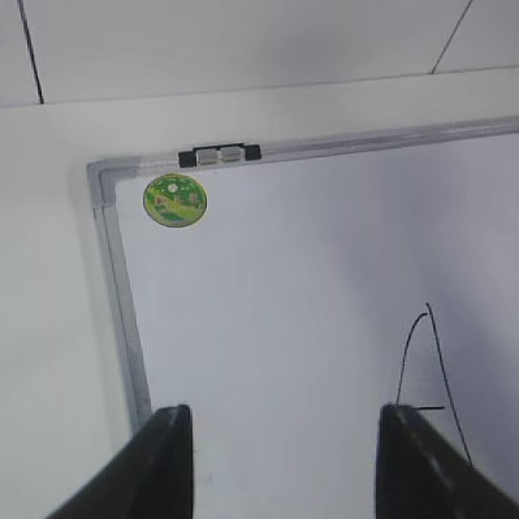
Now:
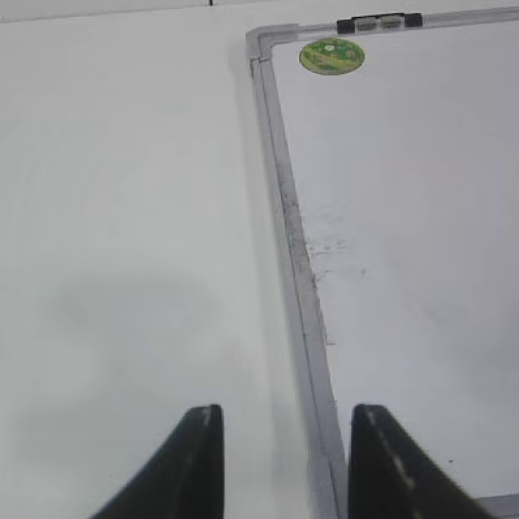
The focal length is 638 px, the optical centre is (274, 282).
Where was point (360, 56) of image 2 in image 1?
[203, 201]
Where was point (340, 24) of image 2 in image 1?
[181, 156]
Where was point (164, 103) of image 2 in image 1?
[4, 265]
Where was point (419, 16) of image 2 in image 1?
[257, 148]
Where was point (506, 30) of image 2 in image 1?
[334, 168]
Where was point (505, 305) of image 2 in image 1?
[327, 506]
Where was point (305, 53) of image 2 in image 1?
[148, 195]
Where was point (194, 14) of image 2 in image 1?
[24, 126]
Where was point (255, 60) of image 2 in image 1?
[98, 209]
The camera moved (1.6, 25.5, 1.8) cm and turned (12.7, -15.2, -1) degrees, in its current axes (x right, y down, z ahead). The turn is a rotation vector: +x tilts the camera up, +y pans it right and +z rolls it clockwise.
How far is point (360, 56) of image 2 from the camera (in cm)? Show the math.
Same point in image 1: (203, 201)
Lens distortion: small
With the camera's turn undone = (203, 201) rotated by (-12.7, 15.2, 1) degrees = (374, 344)
Disparity in y = 344 - 56 = 288 px
Pixels from centre = 344 - 282 = 62 px
Depth = (focal length × move down - pixels from centre × move ahead) / disparity = (638 × 25.5 - 62 × 1.8) / 288 = (16269 - 111.6) / 288 = 16157.4 / 288 = 56.1 cm
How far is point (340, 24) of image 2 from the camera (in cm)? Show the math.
Same point in image 1: (181, 156)
Lens distortion: small
With the camera's turn undone = (181, 156) rotated by (-12.7, 15.2, 1) degrees = (353, 300)
Disparity in y = 300 - 24 = 276 px
Pixels from centre = 300 - 282 = 18 px
Depth = (focal length × move down - pixels from centre × move ahead) / disparity = (638 × 25.5 - 18 × 1.8) / 276 = (16269 - 32.4) / 276 = 16236.6 / 276 = 58.8 cm
